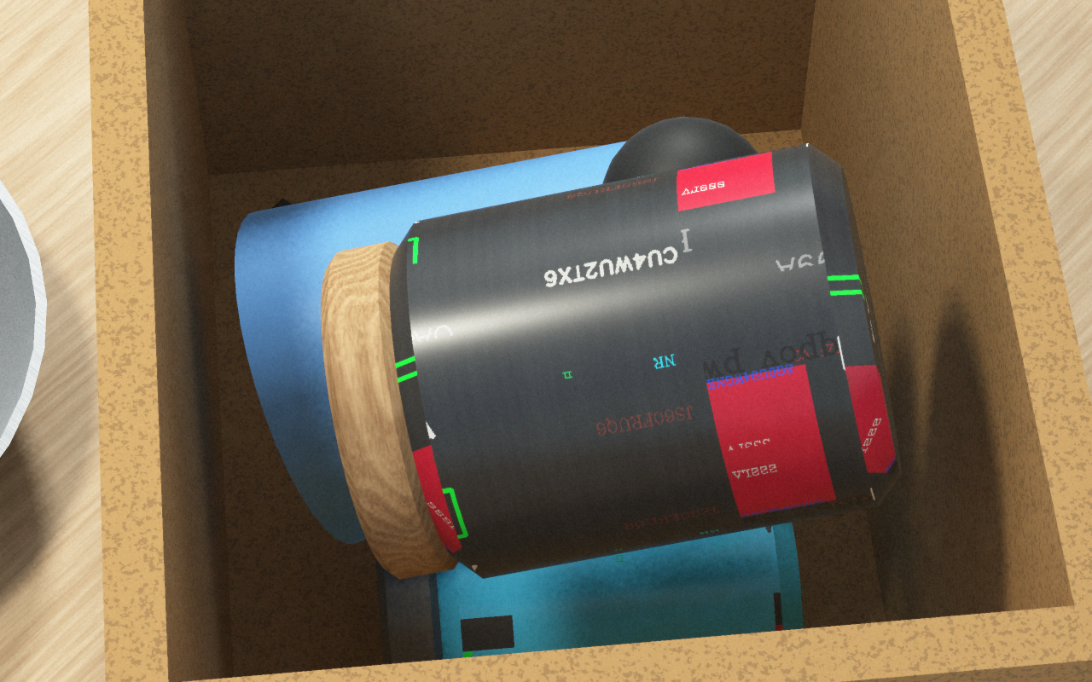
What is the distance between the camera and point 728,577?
80.8 cm

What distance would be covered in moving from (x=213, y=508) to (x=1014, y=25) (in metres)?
0.309

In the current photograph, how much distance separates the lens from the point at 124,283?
66.5cm

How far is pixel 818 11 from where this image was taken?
0.900 meters

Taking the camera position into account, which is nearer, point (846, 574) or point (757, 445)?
point (757, 445)

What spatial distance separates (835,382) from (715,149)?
9.3 centimetres

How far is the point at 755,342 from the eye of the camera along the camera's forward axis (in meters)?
0.648

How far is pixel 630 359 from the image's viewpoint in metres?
0.651

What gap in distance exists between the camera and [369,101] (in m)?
0.923

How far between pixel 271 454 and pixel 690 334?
0.269m

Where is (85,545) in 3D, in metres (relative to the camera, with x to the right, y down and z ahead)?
(-0.126, 0.056, 0.882)

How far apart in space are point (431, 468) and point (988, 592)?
0.136 meters

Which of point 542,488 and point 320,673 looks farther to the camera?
point 542,488

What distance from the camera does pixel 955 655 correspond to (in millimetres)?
619

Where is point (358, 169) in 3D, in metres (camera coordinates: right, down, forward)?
(-0.055, -0.051, 0.947)

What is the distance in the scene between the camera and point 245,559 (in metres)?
0.877

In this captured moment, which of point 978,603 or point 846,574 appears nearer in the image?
point 978,603
